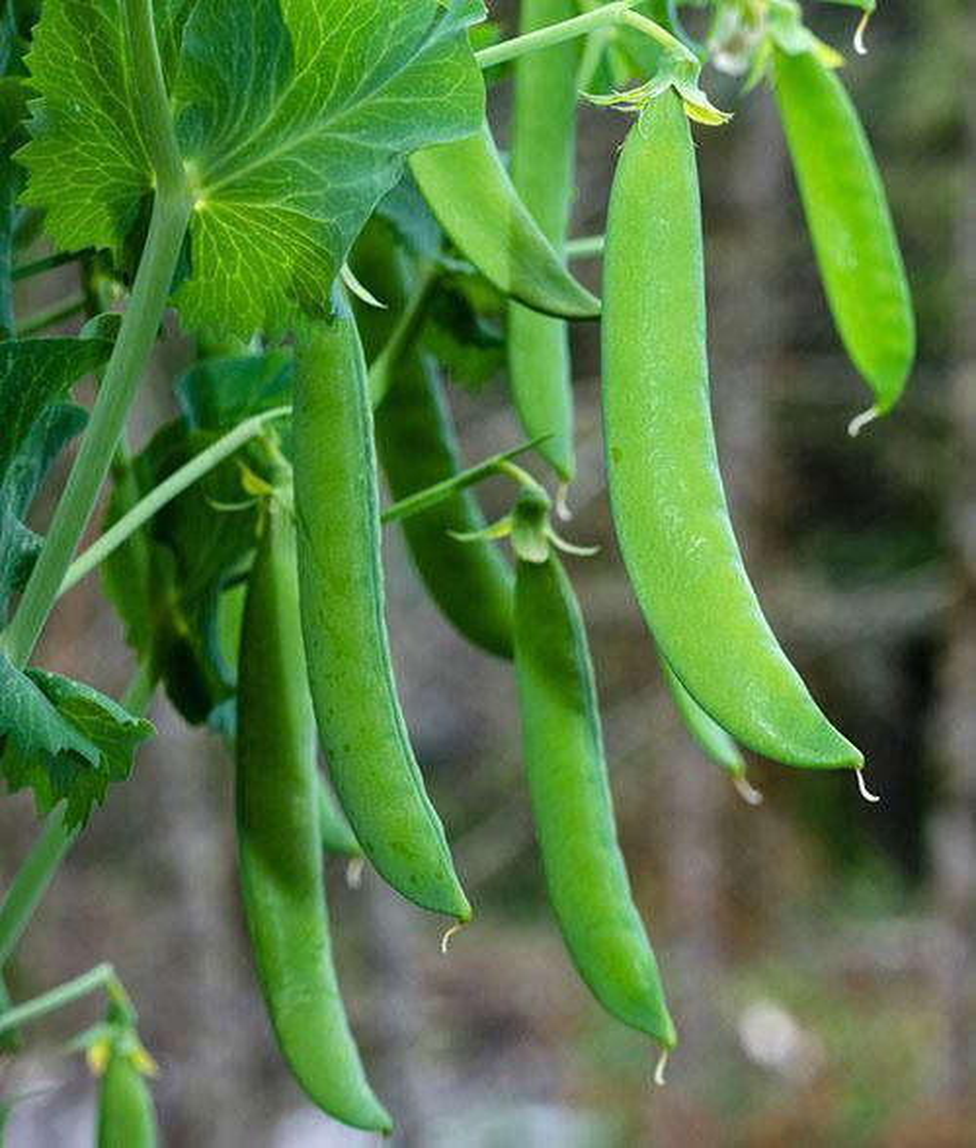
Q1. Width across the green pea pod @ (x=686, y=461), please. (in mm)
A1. Approx. 12 millimetres

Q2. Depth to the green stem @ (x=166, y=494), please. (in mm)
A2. Approx. 333 millimetres

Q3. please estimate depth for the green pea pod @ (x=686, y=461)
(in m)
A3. Approx. 0.300 metres

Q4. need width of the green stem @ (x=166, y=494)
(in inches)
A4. Approx. 0.1 inches

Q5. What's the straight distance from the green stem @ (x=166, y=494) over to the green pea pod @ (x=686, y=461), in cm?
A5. Approx. 7.1 centimetres

